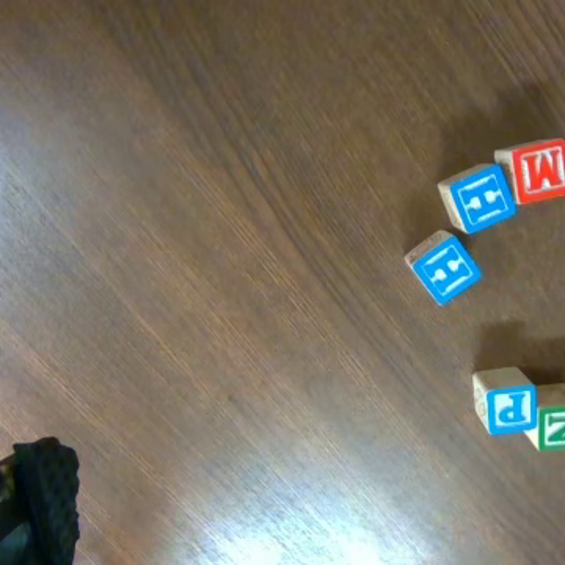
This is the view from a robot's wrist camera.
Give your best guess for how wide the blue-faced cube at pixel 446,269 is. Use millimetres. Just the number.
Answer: 29
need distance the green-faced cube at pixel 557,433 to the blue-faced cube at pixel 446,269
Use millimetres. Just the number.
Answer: 128
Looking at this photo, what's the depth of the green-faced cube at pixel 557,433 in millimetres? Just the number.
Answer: 314
